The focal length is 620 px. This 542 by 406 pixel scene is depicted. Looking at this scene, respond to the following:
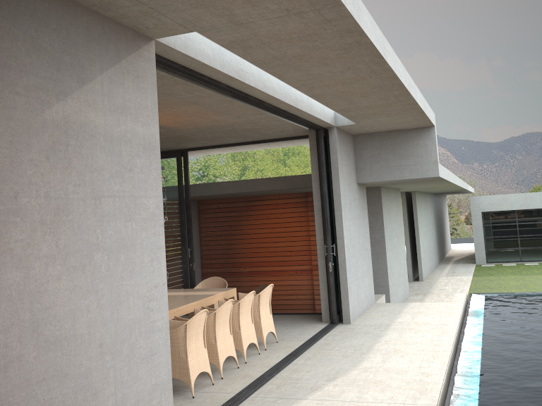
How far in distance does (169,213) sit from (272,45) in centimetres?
764

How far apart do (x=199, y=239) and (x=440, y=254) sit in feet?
50.8

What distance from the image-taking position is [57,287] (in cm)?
351

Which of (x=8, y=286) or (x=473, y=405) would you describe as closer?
(x=8, y=286)

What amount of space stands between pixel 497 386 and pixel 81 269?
15.1 feet

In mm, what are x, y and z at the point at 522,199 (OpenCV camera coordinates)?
(10110, -180, 25507)

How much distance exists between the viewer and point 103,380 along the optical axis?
3.88 m

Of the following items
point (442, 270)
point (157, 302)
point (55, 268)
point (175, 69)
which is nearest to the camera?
point (55, 268)

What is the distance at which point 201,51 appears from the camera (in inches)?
218

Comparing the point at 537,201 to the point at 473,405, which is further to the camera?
the point at 537,201

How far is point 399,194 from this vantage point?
56.7ft

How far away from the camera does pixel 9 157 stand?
3.20 m

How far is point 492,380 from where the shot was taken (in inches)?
264

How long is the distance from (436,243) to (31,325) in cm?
2501

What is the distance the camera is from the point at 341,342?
9033 millimetres

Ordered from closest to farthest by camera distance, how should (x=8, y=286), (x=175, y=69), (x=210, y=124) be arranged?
1. (x=8, y=286)
2. (x=175, y=69)
3. (x=210, y=124)

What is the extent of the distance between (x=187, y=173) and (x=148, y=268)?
794cm

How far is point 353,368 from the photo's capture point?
7522mm

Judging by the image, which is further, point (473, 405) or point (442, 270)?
point (442, 270)

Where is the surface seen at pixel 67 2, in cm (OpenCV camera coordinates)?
(-125, -124, 373)

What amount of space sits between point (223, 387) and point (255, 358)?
4.36ft

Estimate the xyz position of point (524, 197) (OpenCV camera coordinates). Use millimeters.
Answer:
(10165, -236, 25501)

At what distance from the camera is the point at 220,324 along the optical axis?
740cm
